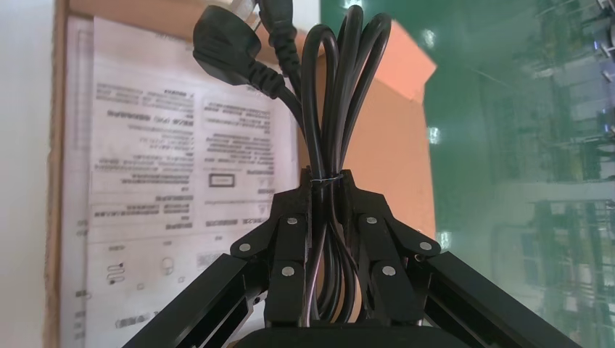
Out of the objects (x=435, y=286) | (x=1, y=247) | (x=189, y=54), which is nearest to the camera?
(x=435, y=286)

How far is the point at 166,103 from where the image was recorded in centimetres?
21.8

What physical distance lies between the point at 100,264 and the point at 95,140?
7.4 centimetres

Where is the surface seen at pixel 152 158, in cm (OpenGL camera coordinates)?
(-10.4, 1.3, -20.9)

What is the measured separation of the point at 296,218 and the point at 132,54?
0.176 m

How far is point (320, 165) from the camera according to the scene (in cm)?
13.3

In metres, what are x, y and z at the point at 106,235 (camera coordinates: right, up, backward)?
(-0.121, -0.035, -0.187)

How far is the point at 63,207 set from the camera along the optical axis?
0.176 meters

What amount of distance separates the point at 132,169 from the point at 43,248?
2.45 inches

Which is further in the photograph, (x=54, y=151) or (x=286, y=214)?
(x=54, y=151)

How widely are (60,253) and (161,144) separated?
0.277ft

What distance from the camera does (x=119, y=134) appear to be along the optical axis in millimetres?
198

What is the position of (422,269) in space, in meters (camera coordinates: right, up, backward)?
(0.034, -0.027, -0.094)

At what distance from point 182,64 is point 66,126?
0.086 meters

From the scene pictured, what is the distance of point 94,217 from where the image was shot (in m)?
0.184

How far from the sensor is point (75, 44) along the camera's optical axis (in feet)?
0.616

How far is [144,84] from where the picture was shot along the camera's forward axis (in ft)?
0.690

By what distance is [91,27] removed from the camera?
0.637 ft

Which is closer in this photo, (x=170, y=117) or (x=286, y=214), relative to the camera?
(x=286, y=214)

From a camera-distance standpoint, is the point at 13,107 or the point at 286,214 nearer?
the point at 286,214

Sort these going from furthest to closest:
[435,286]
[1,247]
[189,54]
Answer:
[189,54] > [1,247] > [435,286]

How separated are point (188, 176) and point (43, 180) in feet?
0.260

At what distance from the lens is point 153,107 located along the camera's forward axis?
0.698ft
